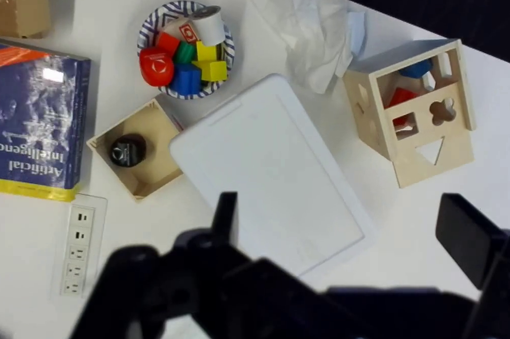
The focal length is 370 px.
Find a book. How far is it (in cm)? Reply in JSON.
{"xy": [11, 117], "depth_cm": 58.4}
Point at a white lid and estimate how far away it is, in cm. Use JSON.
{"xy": [269, 173], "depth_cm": 57.3}
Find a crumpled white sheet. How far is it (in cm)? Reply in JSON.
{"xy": [313, 31], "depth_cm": 61.2}
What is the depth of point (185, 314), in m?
0.117
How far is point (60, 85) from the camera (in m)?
0.580
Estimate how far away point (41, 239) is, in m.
0.696
